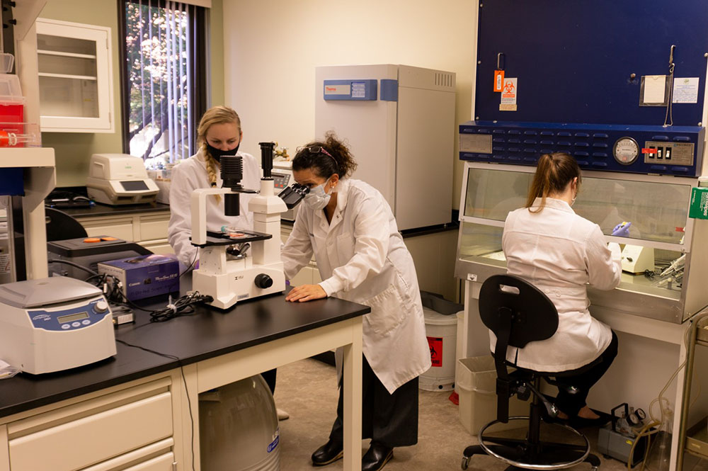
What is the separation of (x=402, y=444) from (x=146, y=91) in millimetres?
3381

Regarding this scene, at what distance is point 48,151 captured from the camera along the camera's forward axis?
161cm

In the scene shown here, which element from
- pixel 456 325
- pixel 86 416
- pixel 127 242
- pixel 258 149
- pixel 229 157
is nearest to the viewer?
pixel 86 416

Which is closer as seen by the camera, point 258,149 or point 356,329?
point 356,329

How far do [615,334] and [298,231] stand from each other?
140cm

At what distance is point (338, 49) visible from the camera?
438 cm

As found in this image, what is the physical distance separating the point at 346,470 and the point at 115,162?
283cm

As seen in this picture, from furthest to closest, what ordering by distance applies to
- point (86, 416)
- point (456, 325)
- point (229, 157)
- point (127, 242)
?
1. point (456, 325)
2. point (127, 242)
3. point (229, 157)
4. point (86, 416)

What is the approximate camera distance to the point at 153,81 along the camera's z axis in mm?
4805

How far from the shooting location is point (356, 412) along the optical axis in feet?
7.21

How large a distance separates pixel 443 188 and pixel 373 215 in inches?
58.6

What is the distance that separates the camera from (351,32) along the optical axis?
4.29 metres

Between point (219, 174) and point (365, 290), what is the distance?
2.72ft

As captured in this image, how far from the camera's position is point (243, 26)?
4.98 m

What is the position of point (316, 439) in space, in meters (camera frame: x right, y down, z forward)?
(-0.17, 0.92, 2.91)

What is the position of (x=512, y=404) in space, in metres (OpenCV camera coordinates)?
(0.75, 0.80, 3.04)

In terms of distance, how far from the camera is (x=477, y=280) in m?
3.05

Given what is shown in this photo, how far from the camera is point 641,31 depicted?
2533 millimetres

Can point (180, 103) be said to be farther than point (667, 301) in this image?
Yes

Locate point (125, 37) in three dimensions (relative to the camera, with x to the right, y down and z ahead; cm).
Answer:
(-164, -142, 461)

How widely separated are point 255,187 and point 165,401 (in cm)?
151

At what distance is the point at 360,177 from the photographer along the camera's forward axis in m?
3.55

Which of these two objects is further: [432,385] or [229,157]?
[432,385]
